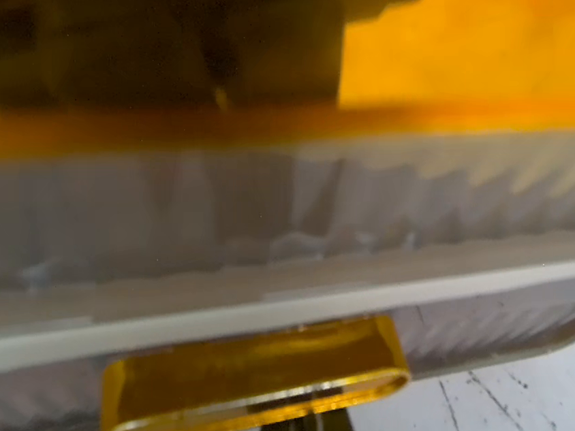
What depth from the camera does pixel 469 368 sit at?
14.4 cm

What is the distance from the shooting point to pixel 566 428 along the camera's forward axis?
145 millimetres

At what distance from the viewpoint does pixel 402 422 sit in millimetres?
139

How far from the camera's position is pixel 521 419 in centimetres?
14.4

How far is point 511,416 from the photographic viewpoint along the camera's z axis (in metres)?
0.14

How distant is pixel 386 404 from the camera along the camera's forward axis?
0.14m

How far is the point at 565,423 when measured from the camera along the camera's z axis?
0.14m

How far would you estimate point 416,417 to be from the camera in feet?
0.46
